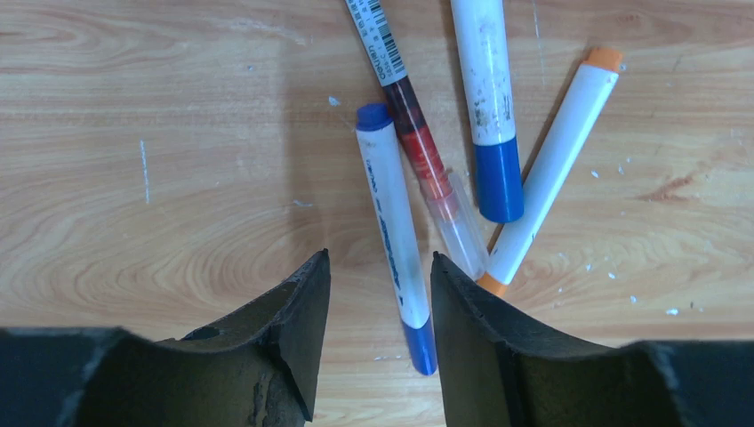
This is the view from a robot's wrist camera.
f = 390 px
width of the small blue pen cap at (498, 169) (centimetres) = 1.5
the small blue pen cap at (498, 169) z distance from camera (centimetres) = 13.4
